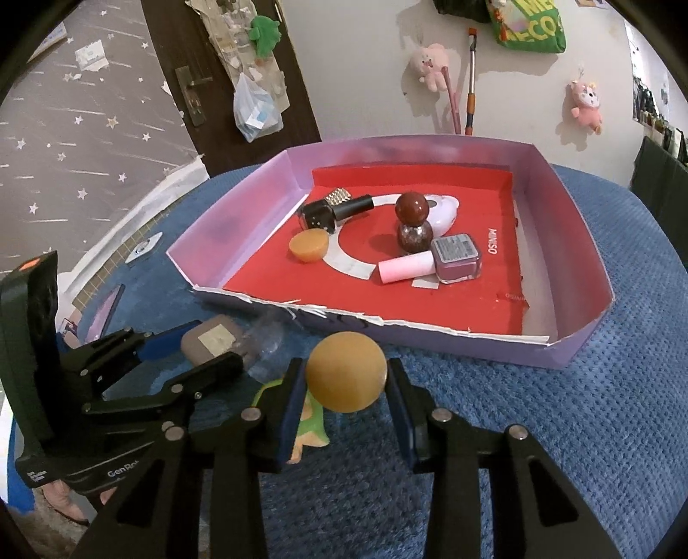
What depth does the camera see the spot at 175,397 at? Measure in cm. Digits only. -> 10.8
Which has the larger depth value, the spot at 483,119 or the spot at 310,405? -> spot at 483,119
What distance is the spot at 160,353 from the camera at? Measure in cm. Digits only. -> 16.0
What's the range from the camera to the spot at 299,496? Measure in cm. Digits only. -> 11.6
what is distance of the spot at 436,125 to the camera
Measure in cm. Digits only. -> 105.5
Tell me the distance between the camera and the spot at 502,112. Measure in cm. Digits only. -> 82.5
